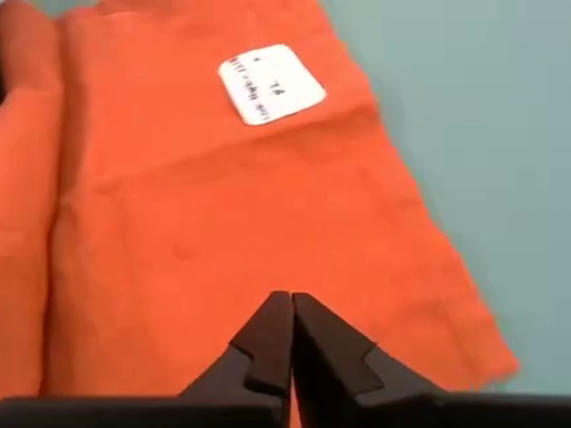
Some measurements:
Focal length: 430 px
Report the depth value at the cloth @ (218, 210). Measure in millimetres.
186
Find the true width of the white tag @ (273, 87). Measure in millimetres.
39
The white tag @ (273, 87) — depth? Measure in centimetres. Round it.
21
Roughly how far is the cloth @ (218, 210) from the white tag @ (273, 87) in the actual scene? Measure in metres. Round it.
0.07
